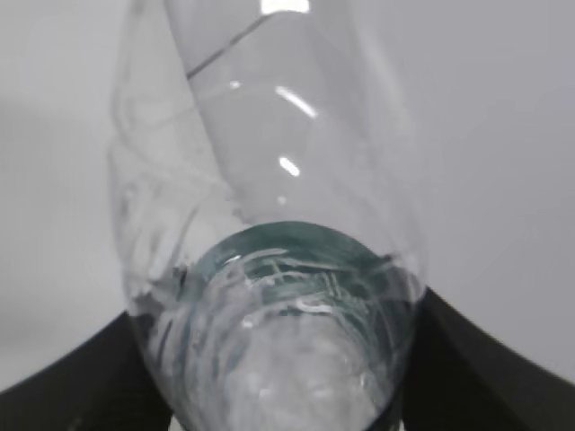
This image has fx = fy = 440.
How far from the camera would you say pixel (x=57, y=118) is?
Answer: Approx. 12 in.
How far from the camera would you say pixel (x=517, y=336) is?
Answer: Approx. 13 in.
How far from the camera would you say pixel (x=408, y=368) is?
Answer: Approx. 4 in.
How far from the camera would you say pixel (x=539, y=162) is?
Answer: Approx. 13 in.
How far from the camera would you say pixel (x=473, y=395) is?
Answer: Approx. 3 in.
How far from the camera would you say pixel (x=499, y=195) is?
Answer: Approx. 13 in.
